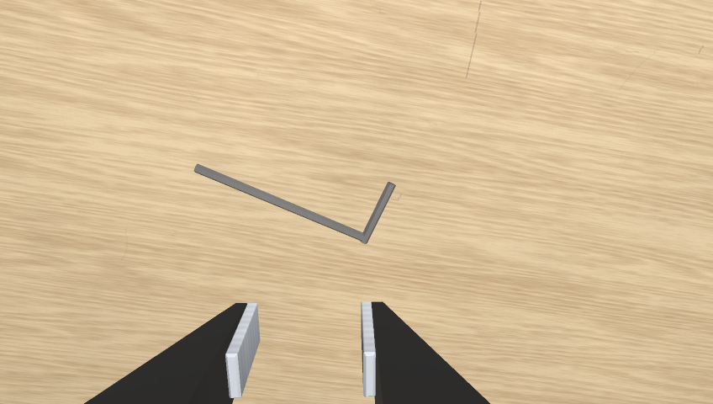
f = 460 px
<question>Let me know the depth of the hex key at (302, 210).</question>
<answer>8.2 inches</answer>
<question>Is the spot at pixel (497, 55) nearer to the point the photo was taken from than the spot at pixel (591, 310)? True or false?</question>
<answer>true</answer>
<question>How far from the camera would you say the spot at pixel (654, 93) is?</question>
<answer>8.0 inches</answer>
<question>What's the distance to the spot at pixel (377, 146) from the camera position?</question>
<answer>8.1 inches</answer>
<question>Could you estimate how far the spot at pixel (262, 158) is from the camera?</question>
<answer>8.0 inches</answer>
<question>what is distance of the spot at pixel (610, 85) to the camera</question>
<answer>7.9 inches</answer>
